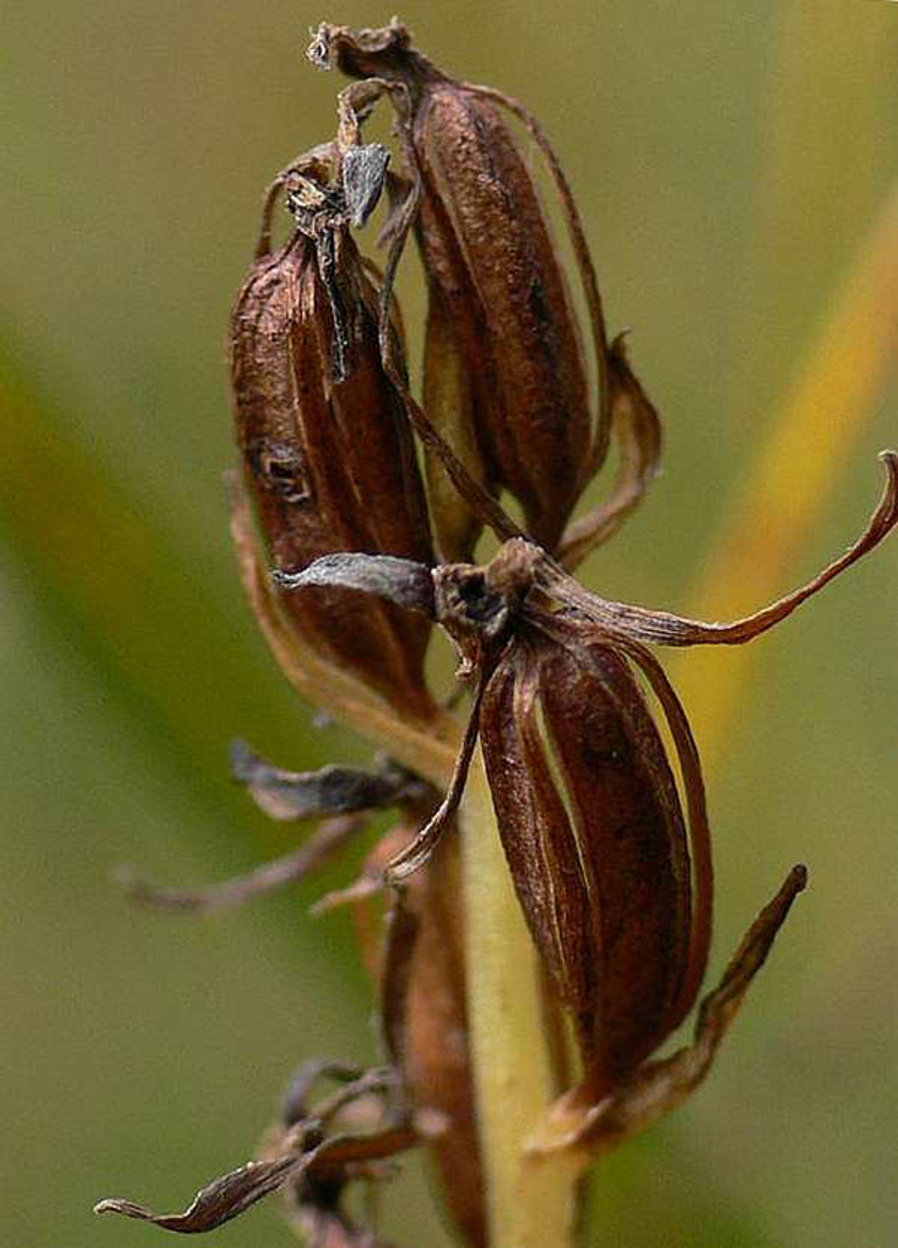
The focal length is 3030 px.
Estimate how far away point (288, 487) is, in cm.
7.6
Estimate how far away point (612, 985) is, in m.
0.076
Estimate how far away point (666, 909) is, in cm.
7.5
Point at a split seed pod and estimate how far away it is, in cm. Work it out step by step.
Location: (330, 440)
Opposite edges: (298, 175), (397, 705)
Apparent size = sqrt((397 - 298)^2 + (705 - 175)^2) = 539 px
Real size ≈ 1.3 cm
Depth = focal length * real size / apparent size = 3030 * 1.3 / 539 = 7.3 cm
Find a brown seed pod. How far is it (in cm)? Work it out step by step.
Location: (490, 292)
Opposite edges: (395, 23), (557, 543)
Apparent size = sqrt((557 - 395)^2 + (543 - 23)^2) = 545 px
Real size ≈ 1.4 cm
Depth = focal length * real size / apparent size = 3030 * 1.4 / 545 = 7.8 cm
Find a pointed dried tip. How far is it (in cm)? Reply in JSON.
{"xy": [367, 578], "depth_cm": 7.2}
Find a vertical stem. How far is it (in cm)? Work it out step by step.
Location: (509, 1043)
Opposite edges: (478, 751), (536, 1245)
Apparent size = sqrt((536 - 478)^2 + (1245 - 751)^2) = 497 px
Real size ≈ 1.3 cm
Depth = focal length * real size / apparent size = 3030 * 1.3 / 497 = 7.9 cm
